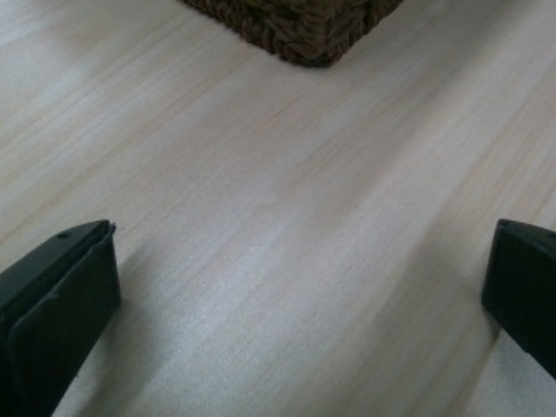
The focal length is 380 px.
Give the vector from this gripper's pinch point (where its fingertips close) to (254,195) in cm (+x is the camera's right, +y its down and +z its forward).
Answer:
(-1.2, -1.2, 0.5)

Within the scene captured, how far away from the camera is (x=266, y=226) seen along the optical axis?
114 mm

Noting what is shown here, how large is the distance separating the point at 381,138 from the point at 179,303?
0.083 meters

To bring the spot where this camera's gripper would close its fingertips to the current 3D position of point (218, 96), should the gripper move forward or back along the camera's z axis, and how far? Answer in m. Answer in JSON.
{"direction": "forward", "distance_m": 0.024}

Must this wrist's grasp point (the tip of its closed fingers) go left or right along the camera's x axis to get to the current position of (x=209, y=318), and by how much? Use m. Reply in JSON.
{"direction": "left", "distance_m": 0.024}

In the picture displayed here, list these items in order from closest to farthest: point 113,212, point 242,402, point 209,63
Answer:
point 242,402
point 113,212
point 209,63

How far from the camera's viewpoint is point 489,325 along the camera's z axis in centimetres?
10.2

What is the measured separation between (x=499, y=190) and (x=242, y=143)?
0.082m

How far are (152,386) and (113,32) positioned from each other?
138 mm

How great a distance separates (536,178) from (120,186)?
0.131m

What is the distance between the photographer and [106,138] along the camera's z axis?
12.9 centimetres

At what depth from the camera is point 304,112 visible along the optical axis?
0.134m

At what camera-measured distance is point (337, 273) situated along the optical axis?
0.352 feet

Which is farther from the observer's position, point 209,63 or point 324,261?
point 209,63

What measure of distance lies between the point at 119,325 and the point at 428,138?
111mm

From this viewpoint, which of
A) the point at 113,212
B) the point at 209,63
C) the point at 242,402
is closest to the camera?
the point at 242,402

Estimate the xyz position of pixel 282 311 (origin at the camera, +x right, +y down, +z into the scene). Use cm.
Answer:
(0.1, 2.8, 10.3)

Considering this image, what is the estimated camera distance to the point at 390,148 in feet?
0.414

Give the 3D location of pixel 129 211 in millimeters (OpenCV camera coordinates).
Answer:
(-47, 1, 117)

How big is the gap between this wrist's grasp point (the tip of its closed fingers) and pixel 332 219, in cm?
1.2

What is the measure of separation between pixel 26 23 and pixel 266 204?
13.5 centimetres

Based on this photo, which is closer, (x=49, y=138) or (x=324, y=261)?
(x=324, y=261)

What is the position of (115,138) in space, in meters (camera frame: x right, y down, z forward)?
(-0.057, -0.025, 0.129)

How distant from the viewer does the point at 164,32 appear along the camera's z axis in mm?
153

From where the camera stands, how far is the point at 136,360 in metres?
0.096

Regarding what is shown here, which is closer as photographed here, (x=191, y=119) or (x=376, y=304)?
(x=376, y=304)

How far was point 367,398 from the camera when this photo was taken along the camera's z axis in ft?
0.306
